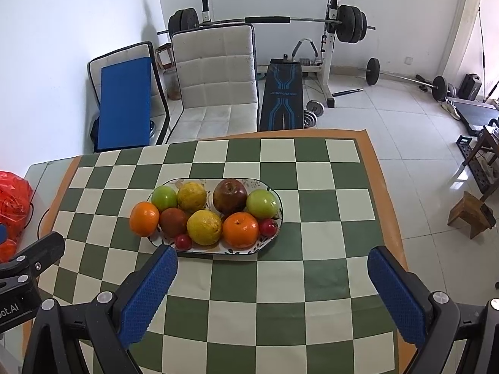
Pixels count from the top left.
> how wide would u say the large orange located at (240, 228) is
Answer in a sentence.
The large orange located at (240, 228) has a width of 0.059 m.
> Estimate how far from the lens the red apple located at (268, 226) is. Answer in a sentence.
The red apple located at (268, 226) appears at a camera distance of 0.381 m.
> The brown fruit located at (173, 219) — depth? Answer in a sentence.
The brown fruit located at (173, 219) appears at a camera distance of 0.372 m.
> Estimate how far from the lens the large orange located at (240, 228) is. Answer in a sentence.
Looking through the camera, the large orange located at (240, 228) is about 0.367 m away.
